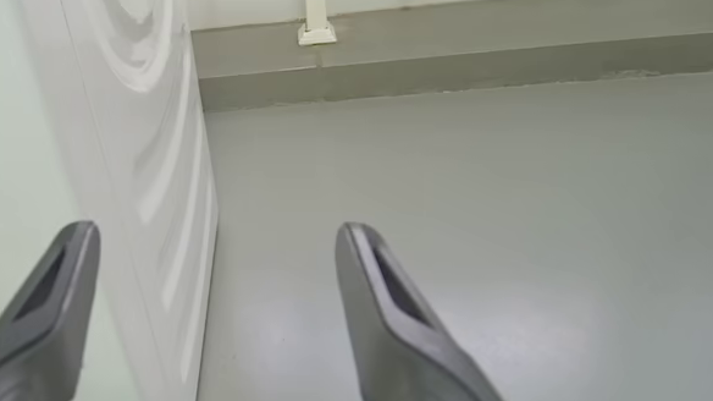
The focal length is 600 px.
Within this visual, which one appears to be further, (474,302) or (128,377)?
(474,302)

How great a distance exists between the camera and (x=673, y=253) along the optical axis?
0.812 meters

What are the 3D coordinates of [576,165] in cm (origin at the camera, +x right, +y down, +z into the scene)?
(30.2, -5.3, 95.2)

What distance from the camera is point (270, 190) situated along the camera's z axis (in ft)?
3.001

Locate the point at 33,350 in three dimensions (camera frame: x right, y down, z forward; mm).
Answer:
(-39, 19, 69)

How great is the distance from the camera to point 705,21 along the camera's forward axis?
1.154 m

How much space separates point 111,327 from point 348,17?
3.284ft

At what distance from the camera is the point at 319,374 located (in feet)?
2.168

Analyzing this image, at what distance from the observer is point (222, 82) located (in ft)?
3.503

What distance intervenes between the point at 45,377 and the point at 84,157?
0.279 metres

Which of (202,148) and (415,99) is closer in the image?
(202,148)

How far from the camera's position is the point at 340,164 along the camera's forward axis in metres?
0.964

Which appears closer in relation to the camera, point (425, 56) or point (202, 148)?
point (202, 148)

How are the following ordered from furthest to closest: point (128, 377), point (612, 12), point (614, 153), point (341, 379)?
point (612, 12) → point (614, 153) → point (341, 379) → point (128, 377)

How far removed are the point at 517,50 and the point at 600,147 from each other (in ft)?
0.734

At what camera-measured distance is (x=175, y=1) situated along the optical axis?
0.594m

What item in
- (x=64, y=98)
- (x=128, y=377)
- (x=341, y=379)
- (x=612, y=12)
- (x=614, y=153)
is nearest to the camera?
(x=64, y=98)

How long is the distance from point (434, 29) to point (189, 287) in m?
0.769

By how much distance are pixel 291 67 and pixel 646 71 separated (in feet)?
1.967

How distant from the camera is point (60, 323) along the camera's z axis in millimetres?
74

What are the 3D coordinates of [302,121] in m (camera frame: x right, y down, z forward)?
(-0.095, -0.139, 1.070)

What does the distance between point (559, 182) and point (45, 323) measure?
908 millimetres

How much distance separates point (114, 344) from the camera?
381 millimetres
